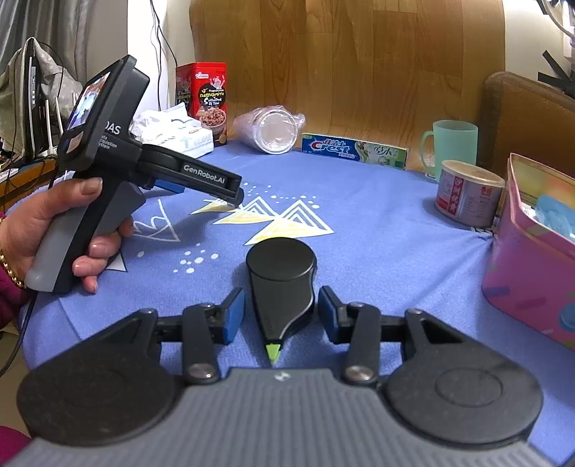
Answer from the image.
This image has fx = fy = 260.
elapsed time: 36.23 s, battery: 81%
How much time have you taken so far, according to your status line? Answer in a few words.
36.23 s
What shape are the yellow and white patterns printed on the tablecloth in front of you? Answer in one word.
Triangular
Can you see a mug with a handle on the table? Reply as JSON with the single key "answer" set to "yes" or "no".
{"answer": "yes"}
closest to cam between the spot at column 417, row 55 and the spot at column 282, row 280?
spot at column 282, row 280
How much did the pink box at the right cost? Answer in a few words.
Can't tell from the photo
